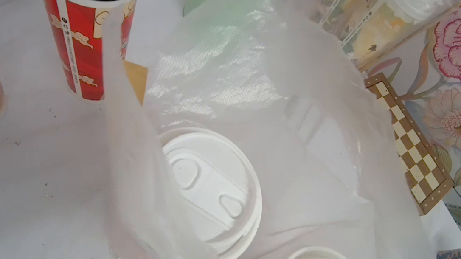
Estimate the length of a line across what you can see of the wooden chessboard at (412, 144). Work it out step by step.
Physical span ≈ 24.5 cm
Edge pixels: (380, 73), (438, 201)
Span in the image = √((438 - 380)² + (201 - 73)²) = 141 px
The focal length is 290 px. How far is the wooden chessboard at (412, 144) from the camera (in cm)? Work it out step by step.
Distance from the camera = focal length × physical span / span in the image = 290 × 24.5 / 141 = 50.4 cm
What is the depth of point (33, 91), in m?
0.330
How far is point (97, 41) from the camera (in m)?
0.255
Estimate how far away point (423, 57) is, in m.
0.568
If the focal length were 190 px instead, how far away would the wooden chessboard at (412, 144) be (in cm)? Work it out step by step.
Distance from the camera = focal length × physical span / span in the image = 190 × 24.5 / 141 = 33.0 cm
